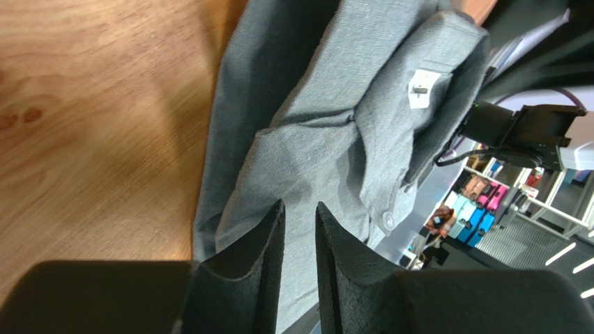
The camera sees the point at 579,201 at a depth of 362.4 cm.
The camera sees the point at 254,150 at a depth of 11.3 cm.
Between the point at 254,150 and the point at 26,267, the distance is 7.8 cm.
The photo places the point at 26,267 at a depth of 8.9 cm.
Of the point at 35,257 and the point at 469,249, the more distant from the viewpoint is the point at 469,249.
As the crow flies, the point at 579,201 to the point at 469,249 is 136.9 cm.
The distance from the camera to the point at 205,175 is 12.4 cm.
